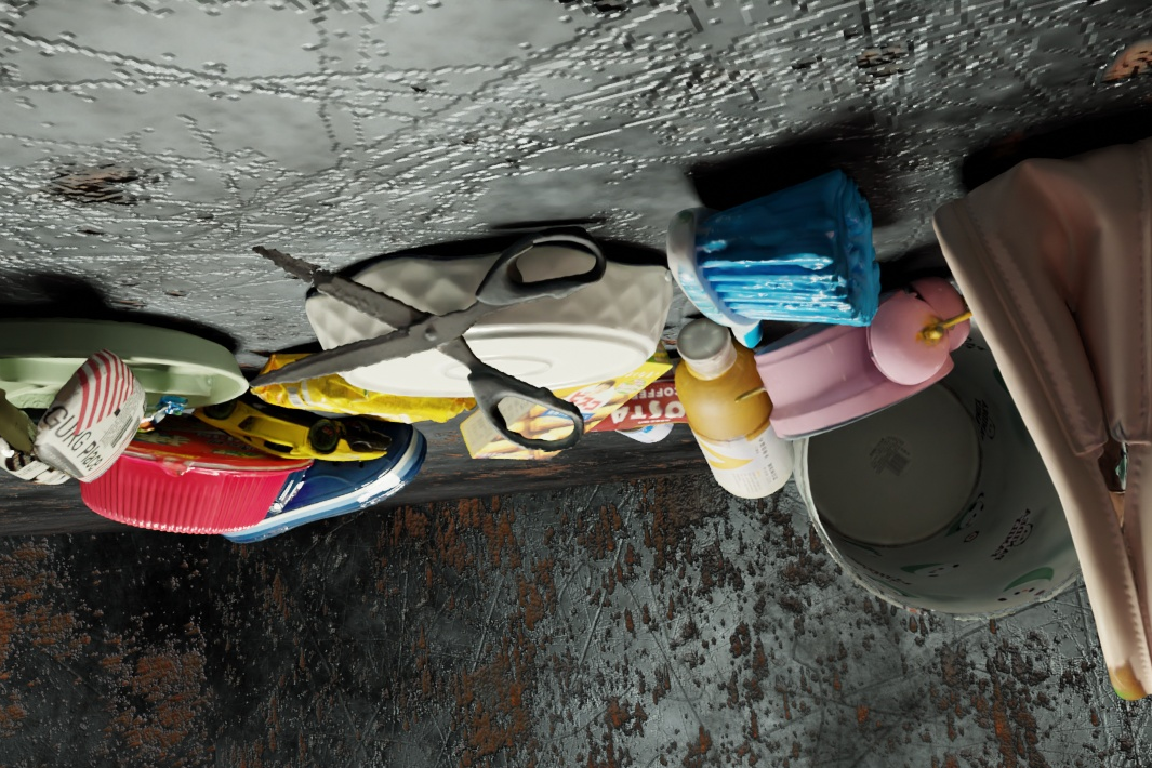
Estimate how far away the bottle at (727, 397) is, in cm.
74.5
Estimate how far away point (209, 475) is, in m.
0.738
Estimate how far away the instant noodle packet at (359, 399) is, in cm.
69.7
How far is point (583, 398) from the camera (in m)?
0.706
